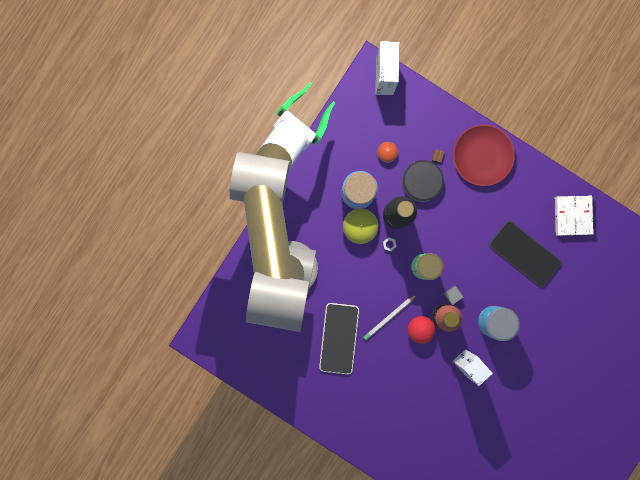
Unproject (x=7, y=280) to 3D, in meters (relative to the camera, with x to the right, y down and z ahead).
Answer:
(-0.860, 0.111, 2.996)

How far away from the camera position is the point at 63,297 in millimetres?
2995

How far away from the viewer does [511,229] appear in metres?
2.271

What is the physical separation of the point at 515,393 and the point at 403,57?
1.122 m

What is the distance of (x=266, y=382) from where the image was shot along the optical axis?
2272 millimetres

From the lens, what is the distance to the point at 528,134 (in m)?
3.005

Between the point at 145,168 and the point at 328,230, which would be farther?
the point at 145,168

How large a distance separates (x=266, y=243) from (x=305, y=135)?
0.888 ft

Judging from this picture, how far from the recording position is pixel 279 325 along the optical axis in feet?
5.975

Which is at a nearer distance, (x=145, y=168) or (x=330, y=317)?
(x=330, y=317)

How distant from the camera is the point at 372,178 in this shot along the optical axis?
2146mm

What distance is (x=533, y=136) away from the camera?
9.857 ft

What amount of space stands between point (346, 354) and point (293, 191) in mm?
358

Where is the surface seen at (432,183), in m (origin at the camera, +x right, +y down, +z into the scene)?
(0.232, -0.117, 2.247)

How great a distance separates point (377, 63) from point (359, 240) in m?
0.364

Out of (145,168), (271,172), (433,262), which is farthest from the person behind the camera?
(145,168)

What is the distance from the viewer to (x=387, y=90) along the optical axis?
222.7cm
